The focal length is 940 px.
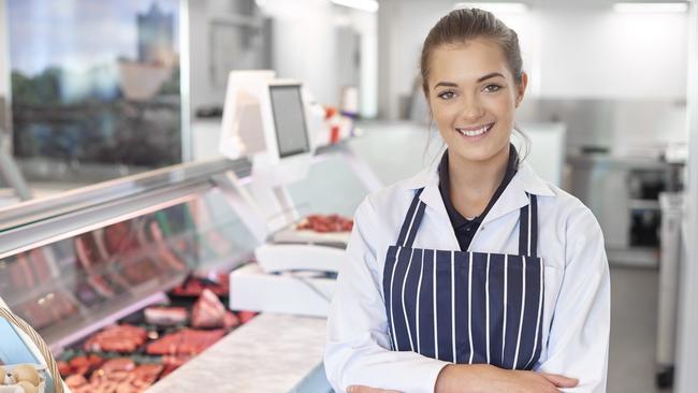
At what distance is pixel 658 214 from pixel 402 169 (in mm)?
3270

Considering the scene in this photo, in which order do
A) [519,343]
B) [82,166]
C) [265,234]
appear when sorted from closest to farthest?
1. [519,343]
2. [265,234]
3. [82,166]

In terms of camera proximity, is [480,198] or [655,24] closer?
[480,198]

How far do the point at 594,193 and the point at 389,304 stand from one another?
7379 millimetres

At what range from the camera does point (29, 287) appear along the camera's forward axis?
8.64 feet

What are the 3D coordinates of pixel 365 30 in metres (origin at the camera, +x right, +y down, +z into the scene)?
(0.18, -1.79, 10.16)

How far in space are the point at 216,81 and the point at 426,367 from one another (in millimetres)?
7347

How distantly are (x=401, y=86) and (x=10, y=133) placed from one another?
13.2 ft

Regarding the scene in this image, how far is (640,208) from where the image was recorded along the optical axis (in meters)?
8.80

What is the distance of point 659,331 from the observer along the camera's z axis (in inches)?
205

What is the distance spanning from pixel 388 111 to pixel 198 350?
6.93 m

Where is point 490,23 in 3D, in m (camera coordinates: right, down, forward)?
(0.28, -0.34, 1.84)

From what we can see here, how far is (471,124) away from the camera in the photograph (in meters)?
1.79

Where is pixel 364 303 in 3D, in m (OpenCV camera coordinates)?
(0.03, 0.21, 1.89)

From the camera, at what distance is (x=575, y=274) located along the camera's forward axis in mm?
1790

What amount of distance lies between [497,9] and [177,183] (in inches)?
278

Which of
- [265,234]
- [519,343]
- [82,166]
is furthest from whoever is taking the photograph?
[82,166]

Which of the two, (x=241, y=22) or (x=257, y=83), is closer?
(x=257, y=83)

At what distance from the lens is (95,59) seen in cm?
848

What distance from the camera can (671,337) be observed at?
515cm

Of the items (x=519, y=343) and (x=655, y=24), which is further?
(x=655, y=24)

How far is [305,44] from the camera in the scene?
9875 mm

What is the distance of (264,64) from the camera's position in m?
9.90
